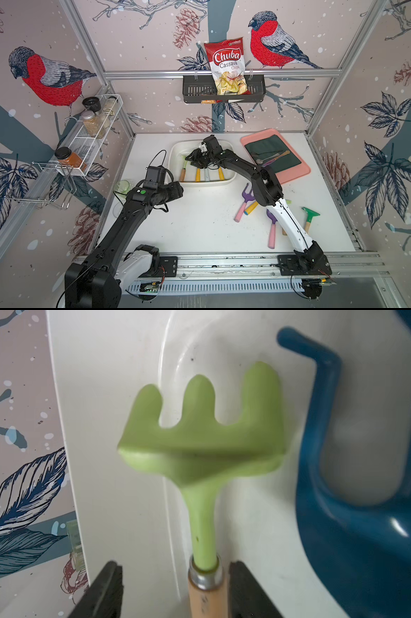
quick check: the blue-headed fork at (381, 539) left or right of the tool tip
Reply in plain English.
Looks like right.

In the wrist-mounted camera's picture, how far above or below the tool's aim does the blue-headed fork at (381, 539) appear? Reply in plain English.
It's 29 mm up.

